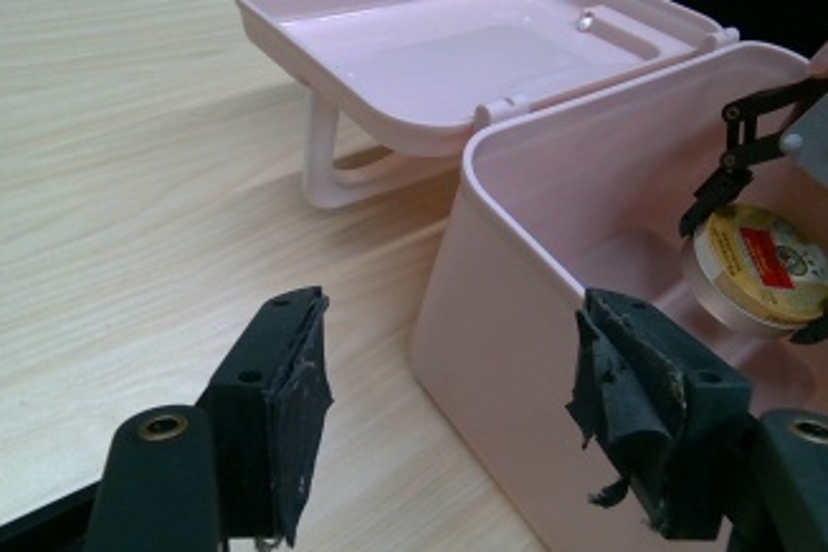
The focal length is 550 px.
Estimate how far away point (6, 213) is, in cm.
28.5
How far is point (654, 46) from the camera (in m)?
0.298
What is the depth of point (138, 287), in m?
0.274
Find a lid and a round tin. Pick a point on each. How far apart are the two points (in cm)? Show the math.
Lid: at (421, 64), depth ≈ 28.7 cm
Round tin: at (760, 274), depth ≈ 26.4 cm
Offset in the image plane ≈ 19.8 cm
Depth offset = 28.7 − 26.4 = 2.3 cm
Distance = √(offset in the image plane² + depth offset²) = √(19.8² + 2.3²) = 19.9 cm
